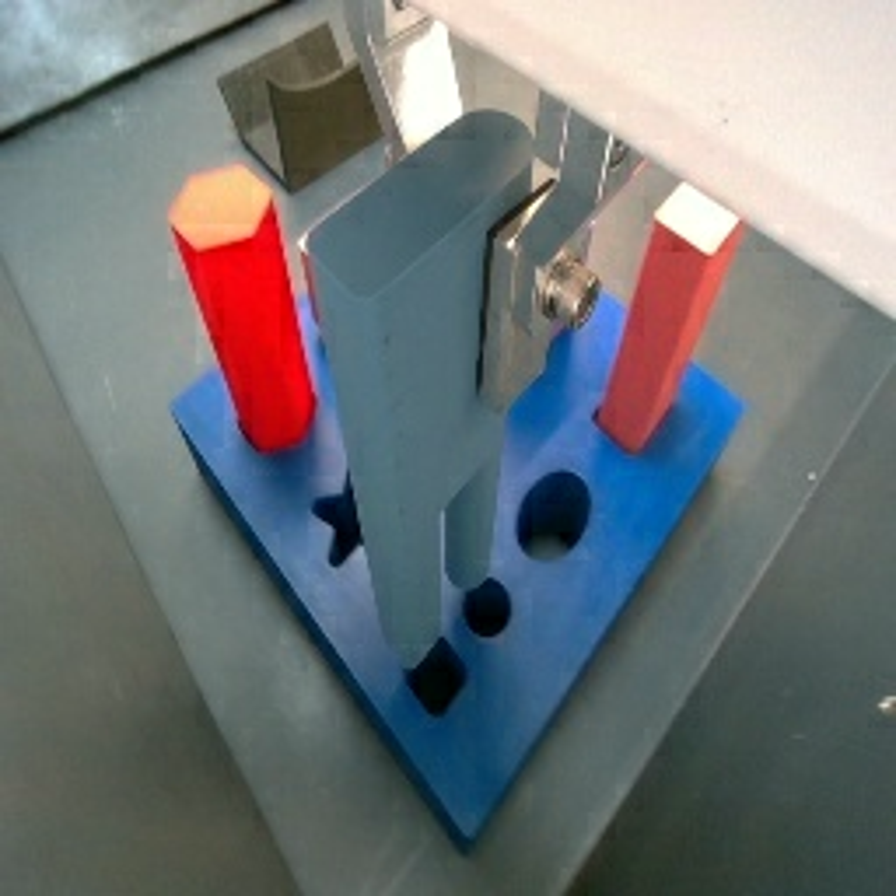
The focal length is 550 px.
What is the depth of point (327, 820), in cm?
25.7
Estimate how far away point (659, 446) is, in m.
0.291
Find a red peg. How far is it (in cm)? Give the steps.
Position in the image: (225, 225)
Endpoints: (207, 322), (293, 294)
Size in pixels = √((293 - 207)² + (322 - 294)²) = 90 px
Real size ≈ 3.8 cm
Distance = focal length · real size / size in pixels = 550 · 3.8 / 90 = 23.2 cm
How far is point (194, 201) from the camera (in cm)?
21.9
